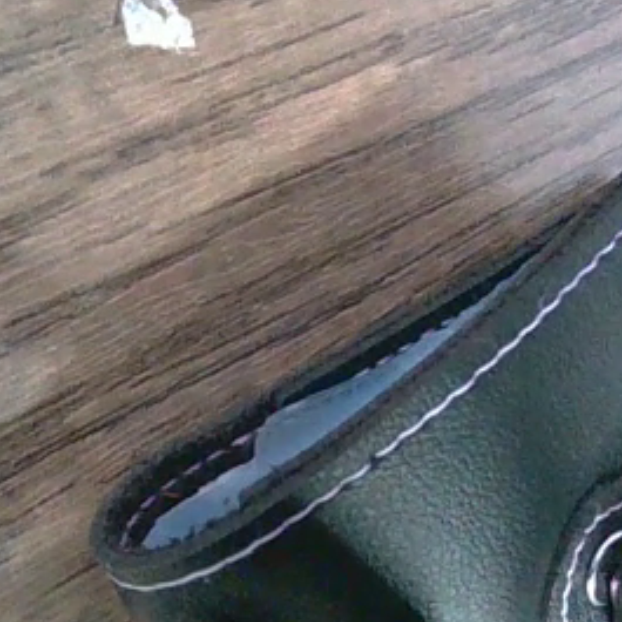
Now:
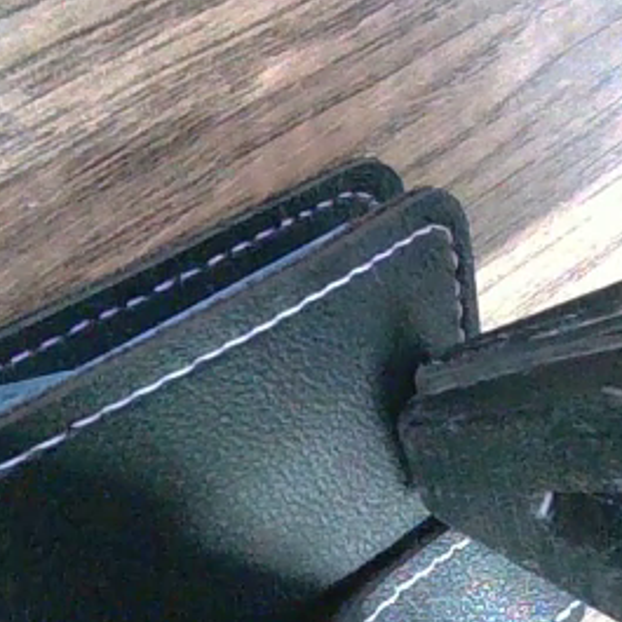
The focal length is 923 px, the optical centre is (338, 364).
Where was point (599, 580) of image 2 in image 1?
moved
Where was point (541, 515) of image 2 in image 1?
moved
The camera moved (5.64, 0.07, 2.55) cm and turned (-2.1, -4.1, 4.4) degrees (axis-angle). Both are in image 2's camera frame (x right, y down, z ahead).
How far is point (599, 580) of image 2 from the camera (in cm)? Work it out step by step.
In image 1: it moved, so can't triangulate
Depth ≈ 8.6 cm
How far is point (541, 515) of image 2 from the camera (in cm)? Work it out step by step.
In image 1: it moved, so can't triangulate
Depth ≈ 8.5 cm
